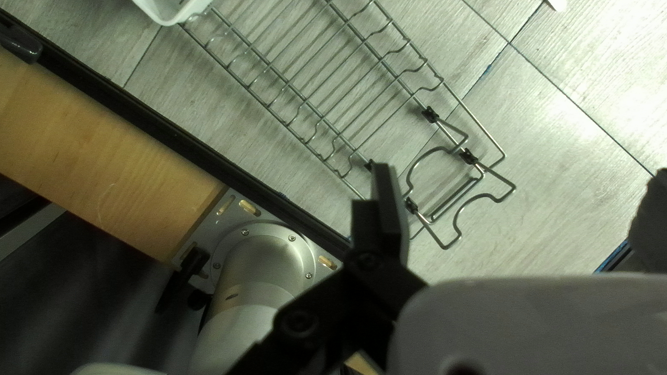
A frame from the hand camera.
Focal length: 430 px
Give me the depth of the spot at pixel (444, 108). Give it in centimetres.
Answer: 49.0
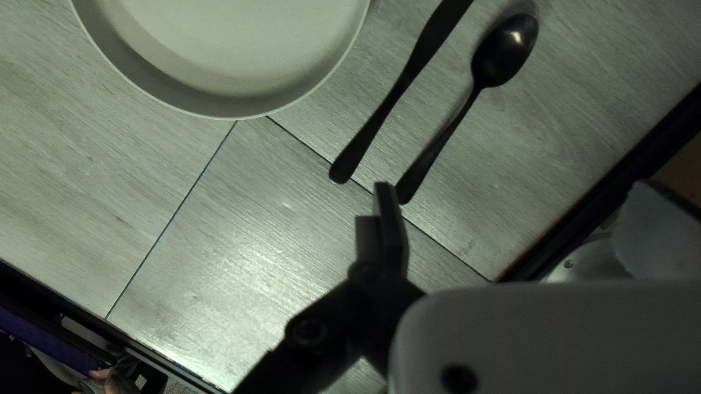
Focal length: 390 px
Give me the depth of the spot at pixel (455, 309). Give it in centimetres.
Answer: 7.9
